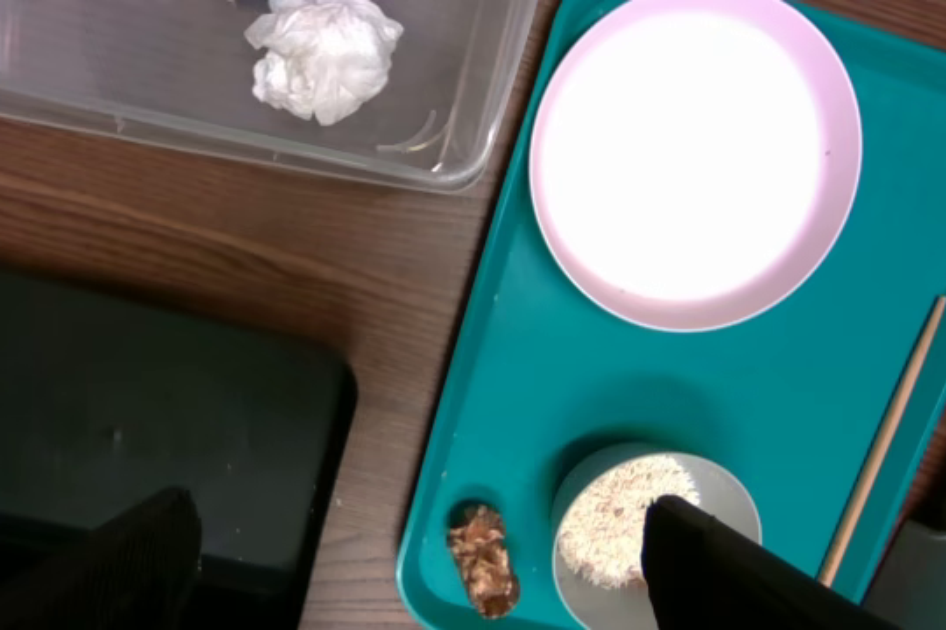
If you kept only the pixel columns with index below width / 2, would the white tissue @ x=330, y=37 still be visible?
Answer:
yes
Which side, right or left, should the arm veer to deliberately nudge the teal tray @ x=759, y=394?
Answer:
right
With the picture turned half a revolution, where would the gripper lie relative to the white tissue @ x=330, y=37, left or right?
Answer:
left
